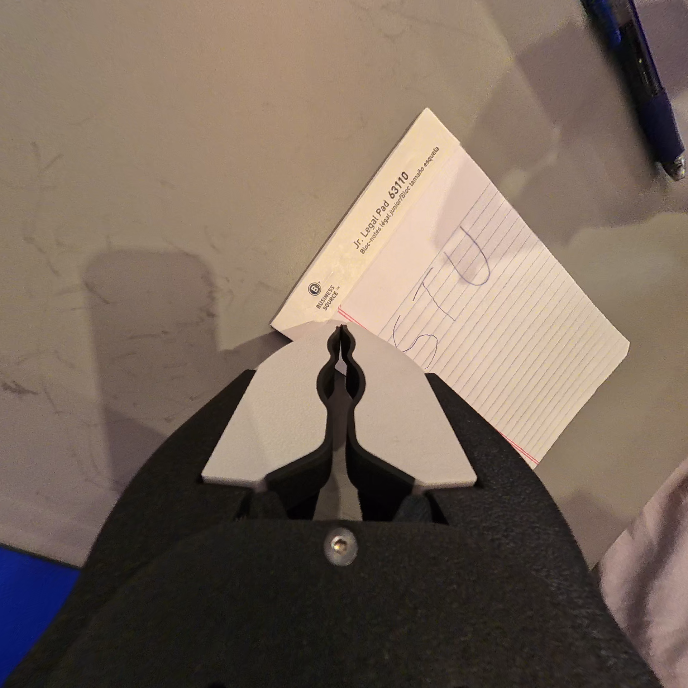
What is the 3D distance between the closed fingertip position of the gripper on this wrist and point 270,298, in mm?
38

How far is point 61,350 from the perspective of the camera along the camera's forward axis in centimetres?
12.3

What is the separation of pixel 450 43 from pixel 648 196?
15.6 centimetres

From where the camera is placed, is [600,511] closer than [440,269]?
No

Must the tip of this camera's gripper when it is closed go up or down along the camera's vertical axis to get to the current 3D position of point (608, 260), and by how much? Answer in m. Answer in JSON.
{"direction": "up", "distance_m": 0.045}

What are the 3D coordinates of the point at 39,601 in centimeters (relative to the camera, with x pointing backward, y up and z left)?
(-12.1, -10.8, 12.8)

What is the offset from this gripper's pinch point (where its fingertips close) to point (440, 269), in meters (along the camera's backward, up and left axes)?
(-0.013, 0.033, -0.053)

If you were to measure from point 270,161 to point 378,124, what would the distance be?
0.05 metres

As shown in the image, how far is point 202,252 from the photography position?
12.8 centimetres

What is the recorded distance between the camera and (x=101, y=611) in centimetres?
4.2

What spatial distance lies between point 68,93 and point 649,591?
498mm

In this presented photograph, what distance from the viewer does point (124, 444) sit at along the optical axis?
0.14 m

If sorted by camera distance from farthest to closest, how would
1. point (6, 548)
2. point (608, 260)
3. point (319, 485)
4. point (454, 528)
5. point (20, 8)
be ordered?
point (608, 260) → point (6, 548) → point (20, 8) → point (319, 485) → point (454, 528)

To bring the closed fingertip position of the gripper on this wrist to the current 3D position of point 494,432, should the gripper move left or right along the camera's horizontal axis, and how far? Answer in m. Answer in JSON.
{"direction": "right", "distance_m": 0.041}

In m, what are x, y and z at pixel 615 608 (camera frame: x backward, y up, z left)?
(-0.267, -0.245, -0.251)

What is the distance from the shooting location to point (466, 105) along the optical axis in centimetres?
14.3

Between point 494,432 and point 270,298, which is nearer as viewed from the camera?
point 494,432

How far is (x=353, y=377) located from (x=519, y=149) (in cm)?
15.7

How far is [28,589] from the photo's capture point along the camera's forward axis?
123mm

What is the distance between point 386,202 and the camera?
143mm

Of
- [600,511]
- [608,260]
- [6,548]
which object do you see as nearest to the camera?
[6,548]

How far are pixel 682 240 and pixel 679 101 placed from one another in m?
0.08

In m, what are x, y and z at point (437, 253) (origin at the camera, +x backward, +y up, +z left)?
(-0.155, 0.049, -0.050)

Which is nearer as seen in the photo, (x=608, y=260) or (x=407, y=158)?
(x=407, y=158)

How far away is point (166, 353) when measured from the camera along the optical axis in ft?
0.43

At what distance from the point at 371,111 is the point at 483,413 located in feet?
0.58

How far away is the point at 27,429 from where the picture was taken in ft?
0.41
